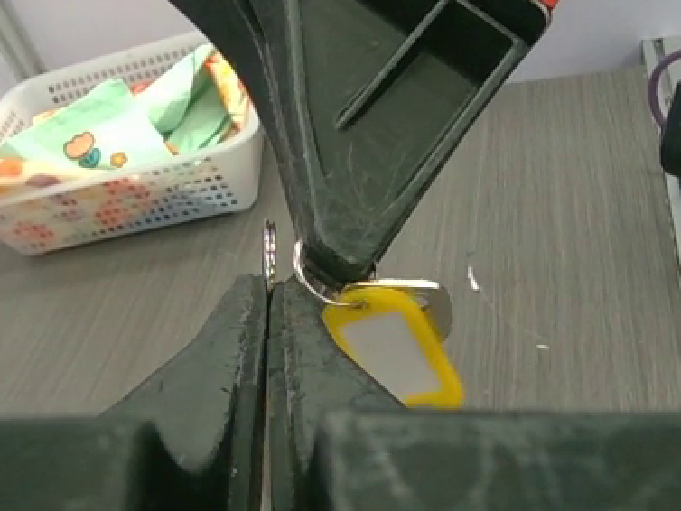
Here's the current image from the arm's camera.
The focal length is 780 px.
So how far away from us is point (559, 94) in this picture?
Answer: About 80.0 centimeters
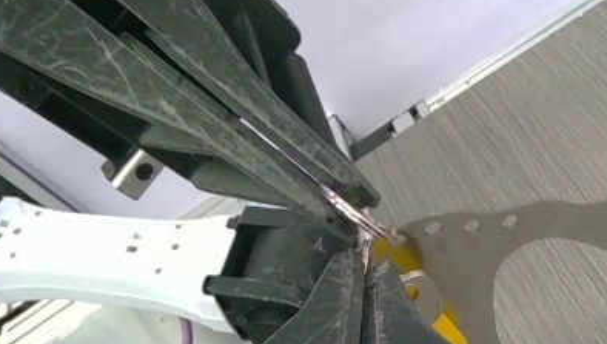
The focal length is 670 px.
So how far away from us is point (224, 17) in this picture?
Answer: About 19.6 centimeters
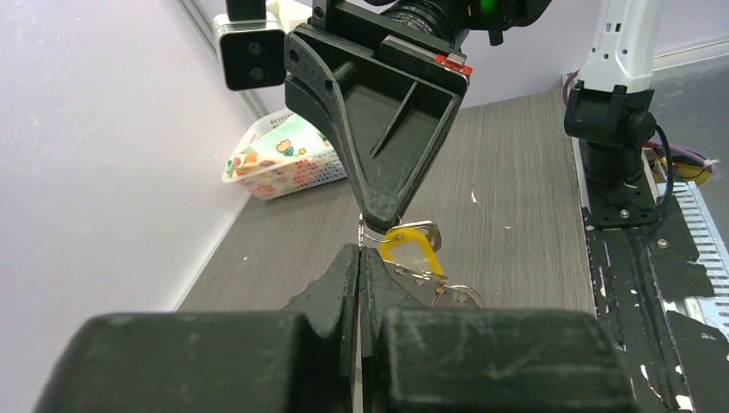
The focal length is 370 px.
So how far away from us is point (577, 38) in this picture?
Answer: About 69.0 centimeters
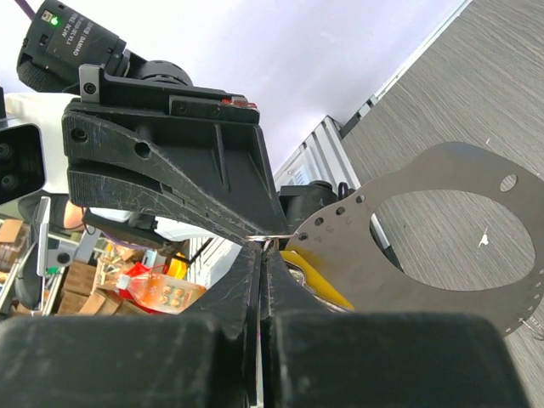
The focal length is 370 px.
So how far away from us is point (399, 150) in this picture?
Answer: About 54.3 centimeters
